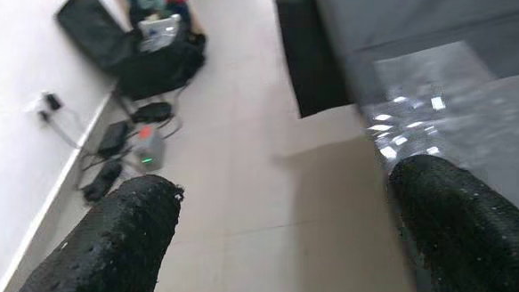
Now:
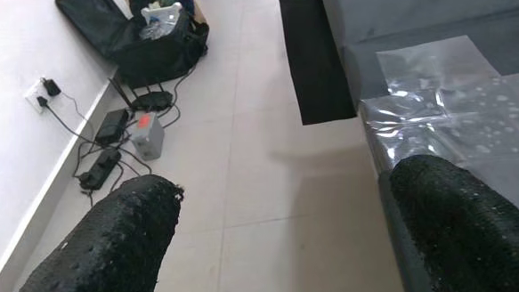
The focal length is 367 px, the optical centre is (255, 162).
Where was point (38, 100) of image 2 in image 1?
[40, 114]
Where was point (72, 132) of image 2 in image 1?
[74, 145]
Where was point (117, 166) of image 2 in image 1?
[119, 177]
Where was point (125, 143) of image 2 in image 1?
[127, 155]
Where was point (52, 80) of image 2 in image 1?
[53, 94]
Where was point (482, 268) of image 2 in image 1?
on the gripper
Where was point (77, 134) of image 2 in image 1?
[79, 148]
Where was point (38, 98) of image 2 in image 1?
[40, 112]
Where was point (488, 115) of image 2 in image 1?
[486, 118]
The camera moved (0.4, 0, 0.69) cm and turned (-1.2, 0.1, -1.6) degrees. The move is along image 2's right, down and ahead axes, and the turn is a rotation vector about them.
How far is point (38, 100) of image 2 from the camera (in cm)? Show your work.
Match in image 1: (40, 114)
Lens distortion: small
Corrected for the turn = (40, 114) rotated by (1.2, -0.1, 1.6) degrees = (40, 100)
Shift in x = 40 - 38 = 2 px, too small to triangulate
Estimated depth: about 136.4 cm
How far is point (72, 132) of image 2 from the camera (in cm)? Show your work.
Match in image 1: (74, 145)
Lens distortion: small
Corrected for the turn = (74, 145) rotated by (1.2, -0.1, 1.6) degrees = (74, 132)
Shift in x = 74 - 72 = 2 px, too small to triangulate
Estimated depth: about 151.7 cm
